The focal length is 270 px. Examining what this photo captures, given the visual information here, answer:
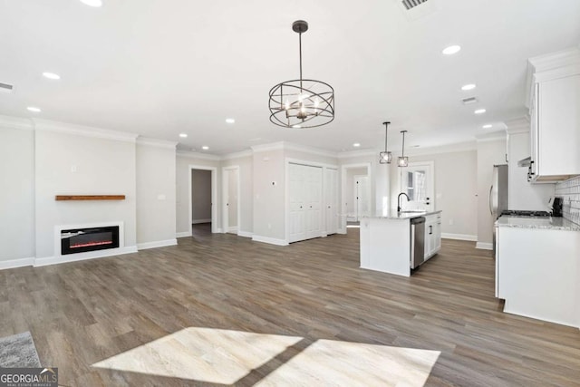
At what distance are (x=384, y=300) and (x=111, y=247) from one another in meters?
5.49

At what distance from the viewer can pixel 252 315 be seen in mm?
2828

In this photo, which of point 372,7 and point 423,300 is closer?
point 372,7

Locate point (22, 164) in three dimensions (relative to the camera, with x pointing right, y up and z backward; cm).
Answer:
(-487, 53, -483)

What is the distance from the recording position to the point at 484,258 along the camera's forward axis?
5.17 metres

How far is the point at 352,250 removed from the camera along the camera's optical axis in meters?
6.09

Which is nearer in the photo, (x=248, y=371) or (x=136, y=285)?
(x=248, y=371)

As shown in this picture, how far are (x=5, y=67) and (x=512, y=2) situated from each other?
4.75 metres

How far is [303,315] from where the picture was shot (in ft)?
9.26

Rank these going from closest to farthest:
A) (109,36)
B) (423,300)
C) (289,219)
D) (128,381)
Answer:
(128,381) < (109,36) < (423,300) < (289,219)

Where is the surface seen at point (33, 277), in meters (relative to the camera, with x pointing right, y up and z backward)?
(-4.01, -1.32, -4.16)

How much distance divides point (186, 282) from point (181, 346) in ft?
5.82

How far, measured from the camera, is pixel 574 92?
2.64 metres

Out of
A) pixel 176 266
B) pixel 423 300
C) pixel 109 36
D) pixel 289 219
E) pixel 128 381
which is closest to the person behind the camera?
pixel 128 381

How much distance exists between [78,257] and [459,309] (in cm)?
650

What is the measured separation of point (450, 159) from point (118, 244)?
8.58m

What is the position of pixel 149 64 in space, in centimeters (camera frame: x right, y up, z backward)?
(-148, 136, -281)

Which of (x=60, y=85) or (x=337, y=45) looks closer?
(x=337, y=45)

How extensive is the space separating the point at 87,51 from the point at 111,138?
11.8 feet

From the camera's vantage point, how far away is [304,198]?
7383 mm

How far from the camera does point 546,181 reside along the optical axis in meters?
3.98

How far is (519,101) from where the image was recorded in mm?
3998

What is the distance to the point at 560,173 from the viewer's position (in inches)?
107
